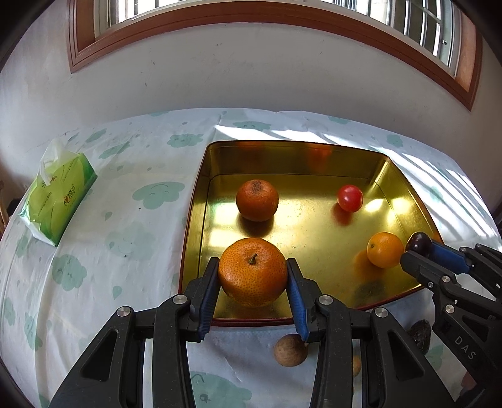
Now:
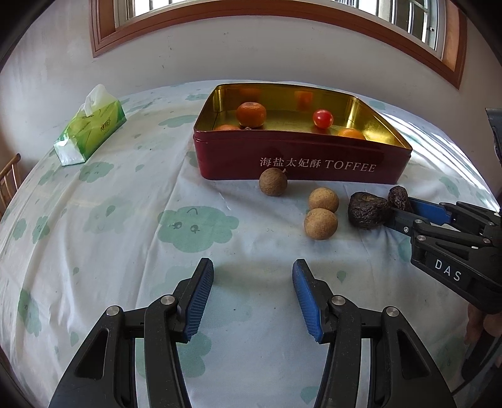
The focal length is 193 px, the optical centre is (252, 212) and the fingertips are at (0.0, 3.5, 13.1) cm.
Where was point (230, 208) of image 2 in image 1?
[241, 380]
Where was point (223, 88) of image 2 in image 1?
[217, 147]
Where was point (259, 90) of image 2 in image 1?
[262, 147]
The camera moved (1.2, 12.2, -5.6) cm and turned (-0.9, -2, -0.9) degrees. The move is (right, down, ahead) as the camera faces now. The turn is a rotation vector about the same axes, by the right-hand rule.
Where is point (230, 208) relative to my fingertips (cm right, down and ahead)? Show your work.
Same point in image 1: (241, 380)
Lens distortion: too large to triangulate
Estimated depth ≈ 15.9 cm
Right of the camera = (x − centre x) × depth / focal length = (230 − 252) × 15.9 / 193 = -1.8 cm
Down from the camera = (y − centre y) × depth / focal length = (208 − 212) × 15.9 / 193 = -0.3 cm
From the fingertips = (right, down, depth) − fingertips = (-1.8, -0.3, 15.9) − (0.0, 3.5, 13.1) = (-1.8, -3.8, 2.8) cm
Between the fingers? no
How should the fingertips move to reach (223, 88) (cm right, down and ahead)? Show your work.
Same point in image 1: (217, 147)
Lens distortion: too large to triangulate
Estimated depth ≈ 25.8 cm
Right of the camera ≈ -4.5 cm
Down from the camera ≈ -19.5 cm
From the fingertips = (right, down, depth) − fingertips = (-4.5, -19.5, 25.8) − (0.0, 3.5, 13.1) = (-4.5, -23.0, 12.7) cm
Between the fingers? no
